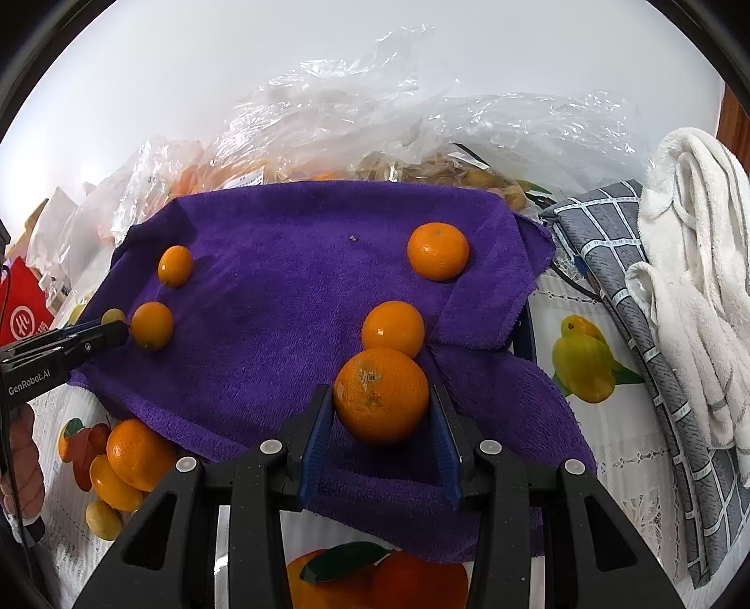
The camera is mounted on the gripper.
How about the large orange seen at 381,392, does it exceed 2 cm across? yes
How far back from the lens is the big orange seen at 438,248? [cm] Looks like 16.8 cm.
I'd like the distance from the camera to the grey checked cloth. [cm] Looks like 16.6 cm.
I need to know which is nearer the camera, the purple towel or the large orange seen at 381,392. The large orange is nearer.
